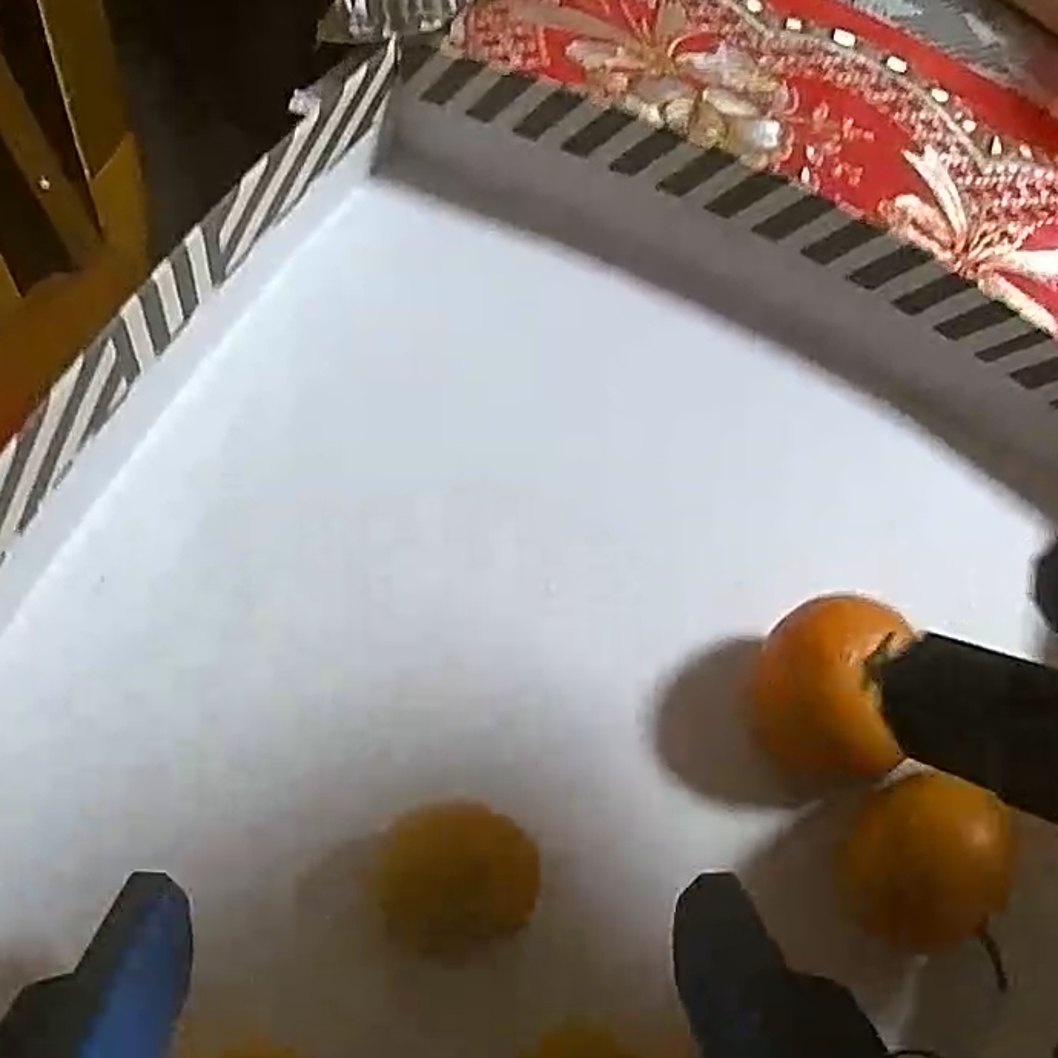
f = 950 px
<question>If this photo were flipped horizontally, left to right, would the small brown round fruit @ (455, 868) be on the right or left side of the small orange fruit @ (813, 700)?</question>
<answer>right</answer>
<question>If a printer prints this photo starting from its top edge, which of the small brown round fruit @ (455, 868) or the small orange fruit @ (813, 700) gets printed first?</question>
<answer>the small orange fruit</answer>
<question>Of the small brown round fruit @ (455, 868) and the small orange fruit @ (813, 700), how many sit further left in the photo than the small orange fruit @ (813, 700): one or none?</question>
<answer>one</answer>
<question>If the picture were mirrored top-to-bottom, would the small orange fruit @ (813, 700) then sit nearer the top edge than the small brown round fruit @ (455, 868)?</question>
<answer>no</answer>
